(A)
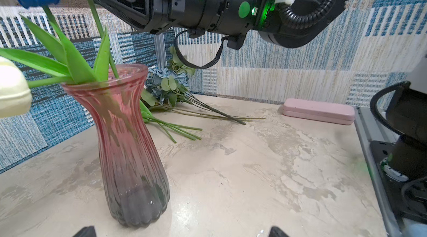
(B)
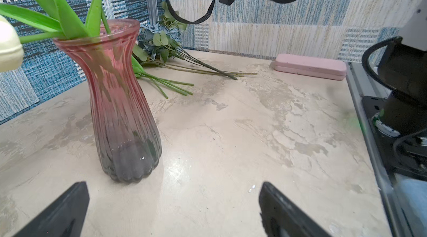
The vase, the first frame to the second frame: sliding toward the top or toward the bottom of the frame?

toward the top

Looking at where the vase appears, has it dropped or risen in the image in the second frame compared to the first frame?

risen

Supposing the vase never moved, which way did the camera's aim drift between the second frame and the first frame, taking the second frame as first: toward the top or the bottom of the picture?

the top

